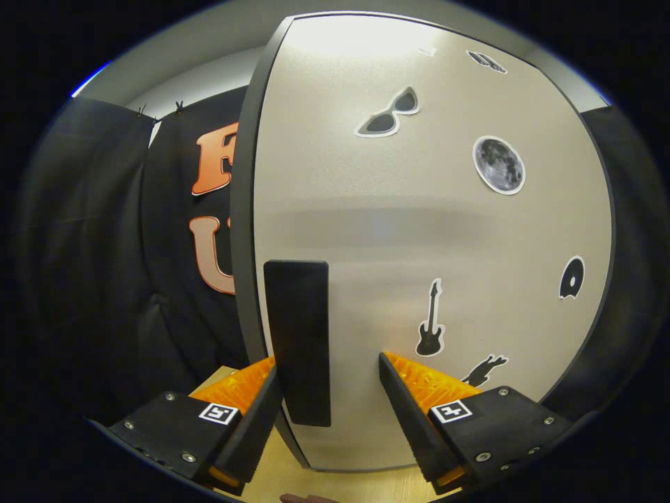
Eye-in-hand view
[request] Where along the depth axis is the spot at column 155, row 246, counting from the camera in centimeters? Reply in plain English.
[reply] It's about 71.7 cm away.
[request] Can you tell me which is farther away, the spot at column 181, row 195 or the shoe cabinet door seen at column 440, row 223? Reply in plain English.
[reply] The spot at column 181, row 195.
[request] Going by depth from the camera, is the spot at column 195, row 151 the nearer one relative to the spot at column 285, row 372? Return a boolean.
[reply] False
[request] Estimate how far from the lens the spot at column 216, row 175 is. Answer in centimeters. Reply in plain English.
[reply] Roughly 62.5 cm.
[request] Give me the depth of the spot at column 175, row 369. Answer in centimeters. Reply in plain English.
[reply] Close to 64.1 cm.
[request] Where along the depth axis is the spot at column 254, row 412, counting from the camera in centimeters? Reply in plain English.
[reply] That's 6.9 cm.
